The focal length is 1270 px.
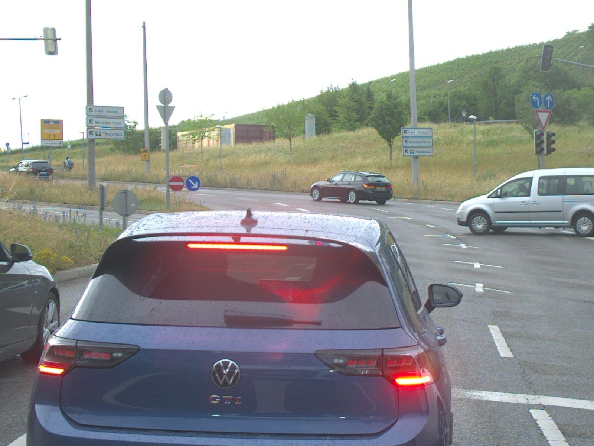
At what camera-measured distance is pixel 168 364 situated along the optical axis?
473 centimetres

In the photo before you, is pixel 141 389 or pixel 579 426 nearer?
pixel 141 389

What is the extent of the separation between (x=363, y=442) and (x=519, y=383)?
6.55m

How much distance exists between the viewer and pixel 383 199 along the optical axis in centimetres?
5727

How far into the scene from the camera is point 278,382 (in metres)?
4.66

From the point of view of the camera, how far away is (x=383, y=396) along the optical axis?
4.70 metres

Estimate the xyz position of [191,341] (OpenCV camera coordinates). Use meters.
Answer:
(-0.40, 0.45, 4.87)

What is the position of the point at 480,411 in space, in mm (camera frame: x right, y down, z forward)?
(1349, 1379, 9364)

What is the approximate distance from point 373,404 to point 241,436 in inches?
19.5

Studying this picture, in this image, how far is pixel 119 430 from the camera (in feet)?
15.6

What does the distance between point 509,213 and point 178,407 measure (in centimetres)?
3090

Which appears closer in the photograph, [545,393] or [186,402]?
[186,402]

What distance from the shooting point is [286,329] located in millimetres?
4710

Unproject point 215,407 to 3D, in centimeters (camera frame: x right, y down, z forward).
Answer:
(-30, 68, 469)

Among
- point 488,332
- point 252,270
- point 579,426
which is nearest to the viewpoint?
point 252,270

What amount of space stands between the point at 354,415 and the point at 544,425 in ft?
14.8

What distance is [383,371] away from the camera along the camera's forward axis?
15.4 ft

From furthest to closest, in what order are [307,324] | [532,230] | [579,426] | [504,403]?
1. [532,230]
2. [504,403]
3. [579,426]
4. [307,324]

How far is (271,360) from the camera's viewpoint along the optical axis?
466 centimetres

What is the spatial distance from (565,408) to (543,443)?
1.52m

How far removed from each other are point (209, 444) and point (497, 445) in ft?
12.4

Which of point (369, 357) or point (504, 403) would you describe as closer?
point (369, 357)

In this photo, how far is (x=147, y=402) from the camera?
4.69m
